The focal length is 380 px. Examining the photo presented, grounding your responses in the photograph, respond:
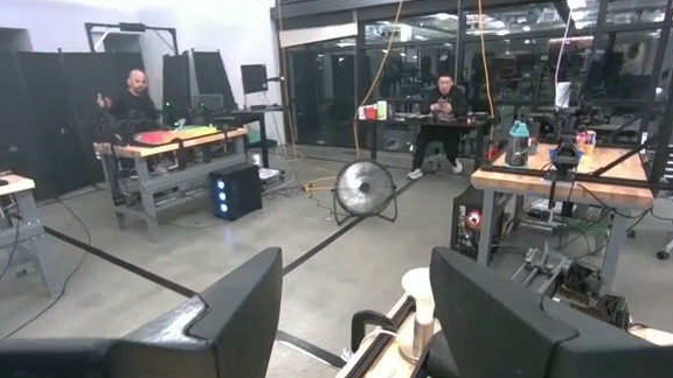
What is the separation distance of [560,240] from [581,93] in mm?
1548

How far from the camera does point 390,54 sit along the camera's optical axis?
5.313 meters

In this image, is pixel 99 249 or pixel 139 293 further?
pixel 99 249

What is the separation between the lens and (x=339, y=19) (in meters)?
5.520

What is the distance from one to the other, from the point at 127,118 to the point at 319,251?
212.5 centimetres

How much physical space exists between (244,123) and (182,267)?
2.104m

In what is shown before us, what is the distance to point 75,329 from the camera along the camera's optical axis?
86.63 inches

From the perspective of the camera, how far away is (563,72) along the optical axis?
3849 mm

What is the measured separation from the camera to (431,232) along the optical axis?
335.2 cm

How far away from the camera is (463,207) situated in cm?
269.4

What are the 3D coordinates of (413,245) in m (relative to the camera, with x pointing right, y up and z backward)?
(0.629, -0.470, -3.137)

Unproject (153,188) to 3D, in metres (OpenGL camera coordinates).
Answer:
(-1.606, 0.004, -3.272)

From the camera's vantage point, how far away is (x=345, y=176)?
138.26 inches

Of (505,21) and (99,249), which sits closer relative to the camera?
(99,249)

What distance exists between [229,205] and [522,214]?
2636 mm

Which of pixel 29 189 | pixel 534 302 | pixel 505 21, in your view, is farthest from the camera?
pixel 505 21

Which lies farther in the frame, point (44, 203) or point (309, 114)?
point (309, 114)

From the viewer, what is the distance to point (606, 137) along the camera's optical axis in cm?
263.9

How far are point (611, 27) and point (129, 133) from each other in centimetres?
459.9

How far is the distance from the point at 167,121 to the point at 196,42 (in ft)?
6.216

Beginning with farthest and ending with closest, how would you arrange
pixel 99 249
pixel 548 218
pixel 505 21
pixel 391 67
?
1. pixel 391 67
2. pixel 505 21
3. pixel 99 249
4. pixel 548 218

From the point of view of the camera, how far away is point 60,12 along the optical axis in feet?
13.238

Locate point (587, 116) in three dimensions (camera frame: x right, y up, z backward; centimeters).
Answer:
(174.4, 50.8, -266.3)
